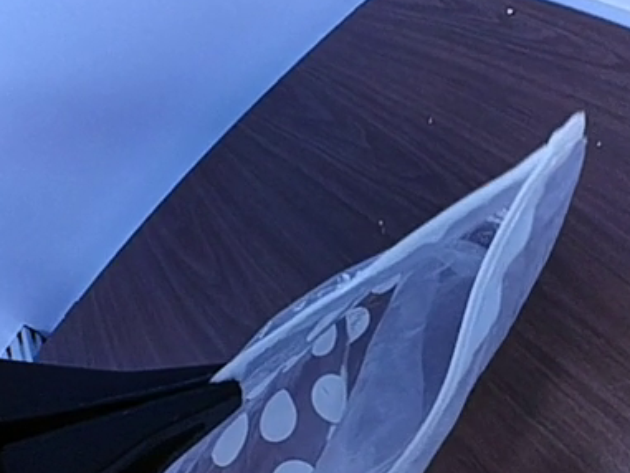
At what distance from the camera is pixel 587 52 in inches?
17.47

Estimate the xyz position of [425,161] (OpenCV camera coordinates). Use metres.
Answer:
(0.095, -0.065, 0.474)

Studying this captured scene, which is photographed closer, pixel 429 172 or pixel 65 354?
pixel 429 172

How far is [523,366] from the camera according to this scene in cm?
34.2

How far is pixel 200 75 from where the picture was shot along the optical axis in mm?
680

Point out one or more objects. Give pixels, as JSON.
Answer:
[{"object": "bag", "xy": [384, 382]}]

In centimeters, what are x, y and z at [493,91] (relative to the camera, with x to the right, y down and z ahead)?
(15.8, -13.2, 47.6)

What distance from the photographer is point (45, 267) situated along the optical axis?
69.2 centimetres

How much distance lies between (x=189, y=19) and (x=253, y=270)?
328mm

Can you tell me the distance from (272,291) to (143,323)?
6.54 inches

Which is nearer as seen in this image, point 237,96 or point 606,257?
point 606,257

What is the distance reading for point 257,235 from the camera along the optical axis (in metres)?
0.538

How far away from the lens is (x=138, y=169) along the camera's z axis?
698 mm

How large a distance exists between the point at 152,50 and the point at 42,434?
579 millimetres

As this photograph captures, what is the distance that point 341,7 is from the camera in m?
0.693

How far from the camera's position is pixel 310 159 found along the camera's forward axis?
55.3 centimetres

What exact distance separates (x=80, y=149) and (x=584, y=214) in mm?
561

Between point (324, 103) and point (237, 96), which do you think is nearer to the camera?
point (324, 103)
